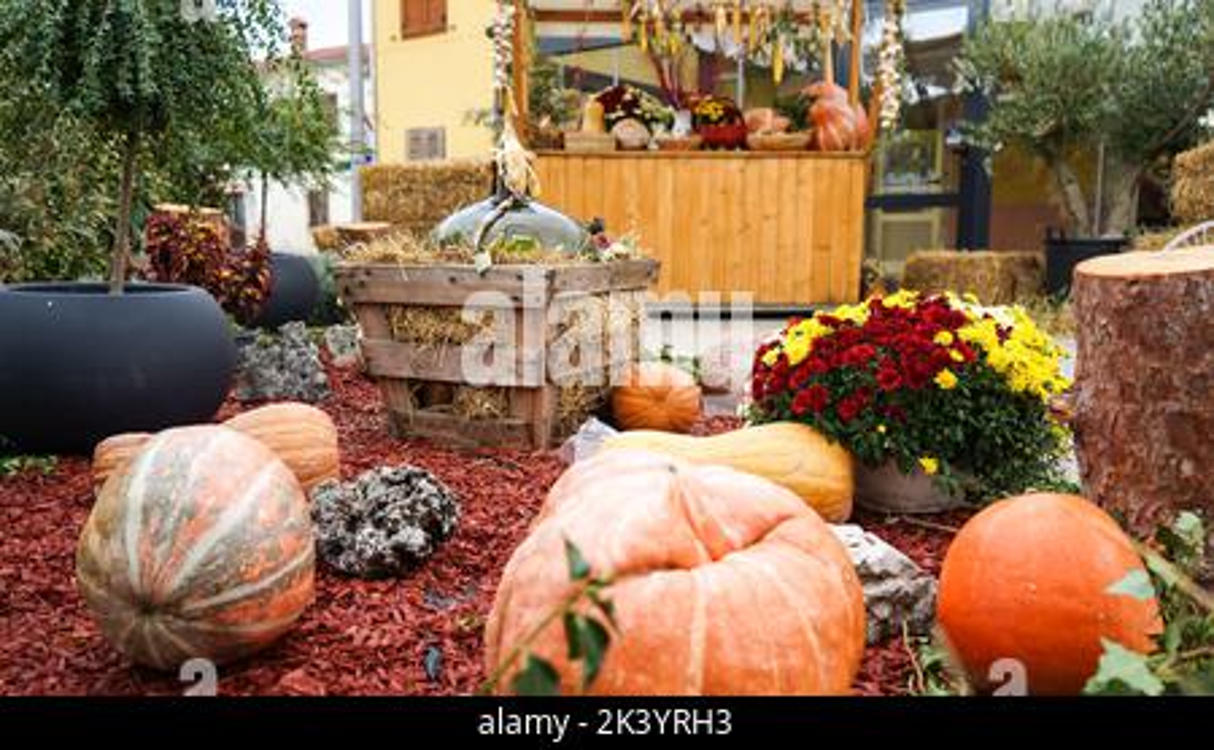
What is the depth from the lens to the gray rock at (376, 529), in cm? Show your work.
Opposite edges: (311, 514), (460, 514)
Actual span parallel to the image plane ≈ 36.8 cm
Span in the image = 460 − 311 = 149 px
Focal length ≈ 1050 px
Distance = focal length × actual span / span in the image = 1050 × 36.8 / 149 = 259.3 cm
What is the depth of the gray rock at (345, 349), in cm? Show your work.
Opposite edges: (343, 325), (343, 367)
Actual span parallel to the image plane ≈ 25.0 cm
Span in the image = 367 − 325 = 42 px
Distance = focal length × actual span / span in the image = 1050 × 25.0 / 42 = 625.0 cm
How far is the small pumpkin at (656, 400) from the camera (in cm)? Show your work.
Opposite edges: (610, 396), (702, 396)
Actual span parallel to the image plane ≈ 36.9 cm
Span in the image = 702 − 610 = 92 px
Distance = focal length × actual span / span in the image = 1050 × 36.9 / 92 = 421.1 cm
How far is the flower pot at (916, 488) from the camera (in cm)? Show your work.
Opposite edges: (854, 500), (964, 500)
Actual span parallel to the image plane ≈ 33.0 cm
Span in the image = 964 − 854 = 110 px
Distance = focal length × actual span / span in the image = 1050 × 33.0 / 110 = 315.0 cm
